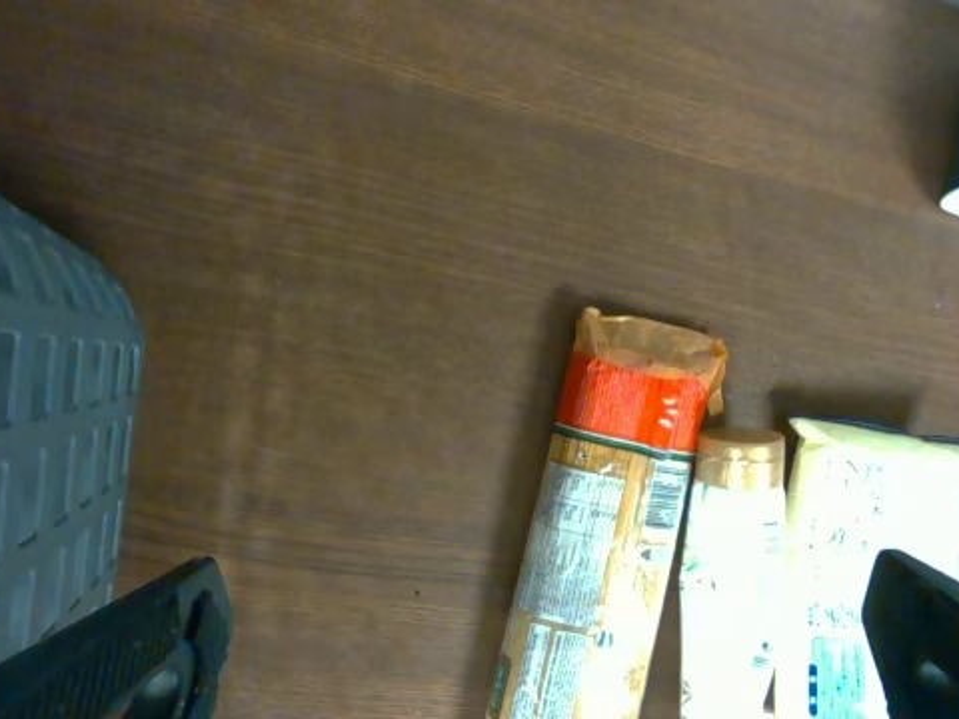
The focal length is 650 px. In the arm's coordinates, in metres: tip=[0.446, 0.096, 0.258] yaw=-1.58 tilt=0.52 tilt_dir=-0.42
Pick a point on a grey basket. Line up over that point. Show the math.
Grey basket: at (26, 346)
Where the gripper would land: (441, 432)
Offset right in the image ≈ -0.128 m
Offset up in the image ≈ 0.039 m
Image right, in the arm's axes = (cos(yaw), sin(yaw)) = (cos(-1.58), sin(-1.58)) = (-0.009, -1.000)
Image up, in the arm's axes = (-sin(yaw), cos(yaw)) = (1.000, -0.009)
Move = offset right × image right + offset up × image up = -0.128 × (-0.009, -1.000) + 0.039 × (1.000, -0.009) = (0.040, 0.128) m
New position = tip + move = (0.446, 0.096) + (0.040, 0.128) = (0.486, 0.224) m
Length of the move = √(0.040² + 0.128²) = 0.134 m
Lined up before moving (within 0.02 m)? 0.134 ≥ 0.02, so no
